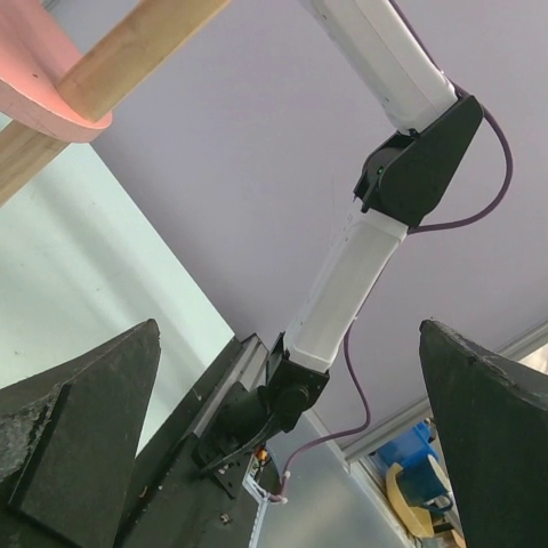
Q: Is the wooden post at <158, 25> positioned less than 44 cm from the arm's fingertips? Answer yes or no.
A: Yes
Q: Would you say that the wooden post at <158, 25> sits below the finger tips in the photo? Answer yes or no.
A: No
